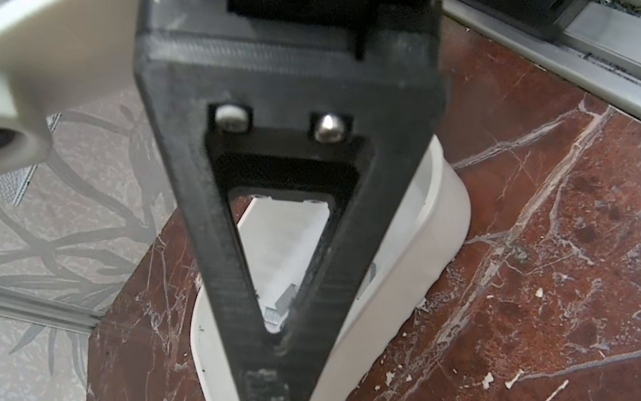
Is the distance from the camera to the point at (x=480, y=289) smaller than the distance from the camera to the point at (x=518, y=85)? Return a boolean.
true
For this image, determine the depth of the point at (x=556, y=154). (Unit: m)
0.266 metres
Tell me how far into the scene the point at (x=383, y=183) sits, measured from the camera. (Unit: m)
0.096 metres
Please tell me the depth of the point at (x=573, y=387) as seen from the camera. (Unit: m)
0.208 metres
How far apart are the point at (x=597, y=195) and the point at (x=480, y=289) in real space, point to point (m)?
0.079 metres
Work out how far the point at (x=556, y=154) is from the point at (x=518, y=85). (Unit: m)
0.062 metres
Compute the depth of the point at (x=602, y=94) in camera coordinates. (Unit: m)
0.264 metres
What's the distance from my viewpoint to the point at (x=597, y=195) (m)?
0.240 metres
